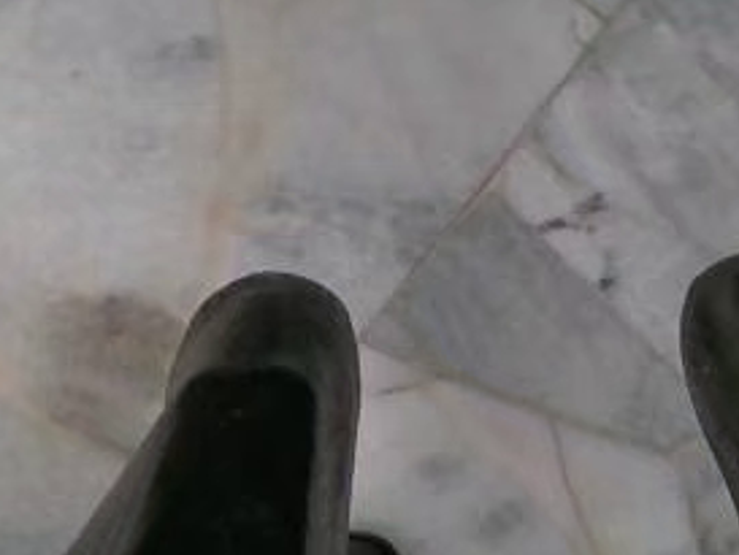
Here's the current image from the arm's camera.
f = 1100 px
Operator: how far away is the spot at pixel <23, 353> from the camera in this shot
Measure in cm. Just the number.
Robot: 67.7
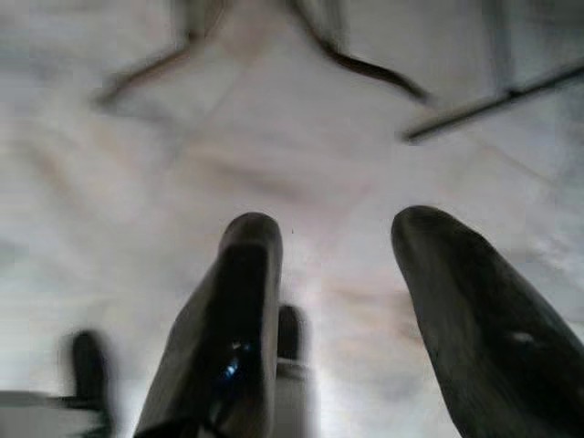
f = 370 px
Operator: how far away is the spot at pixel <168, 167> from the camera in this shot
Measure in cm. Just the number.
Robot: 73.3
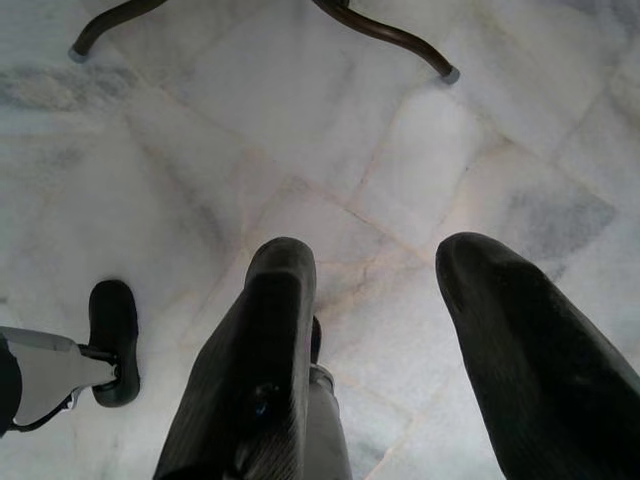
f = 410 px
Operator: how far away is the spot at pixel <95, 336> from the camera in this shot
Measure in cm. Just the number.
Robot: 63.4
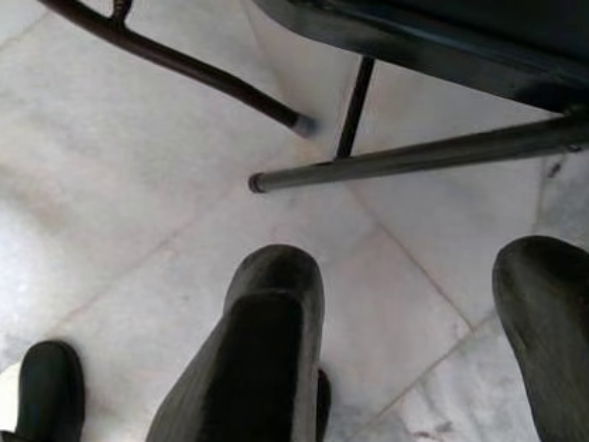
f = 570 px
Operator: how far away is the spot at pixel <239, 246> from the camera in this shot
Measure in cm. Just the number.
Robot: 68.7
